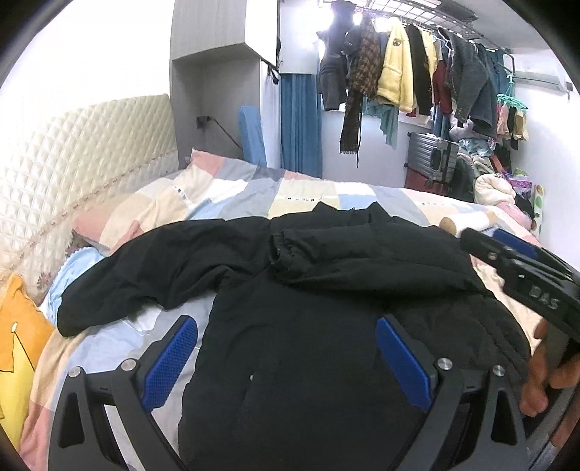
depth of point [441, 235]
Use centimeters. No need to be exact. 38 centimeters.
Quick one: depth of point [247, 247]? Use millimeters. Somewhere near 448 millimeters.
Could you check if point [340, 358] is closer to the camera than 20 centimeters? No
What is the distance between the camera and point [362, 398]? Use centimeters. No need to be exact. Depth: 21 centimeters.
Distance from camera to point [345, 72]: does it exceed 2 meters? No
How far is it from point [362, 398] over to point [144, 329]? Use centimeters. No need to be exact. My estimate is 35 centimeters.
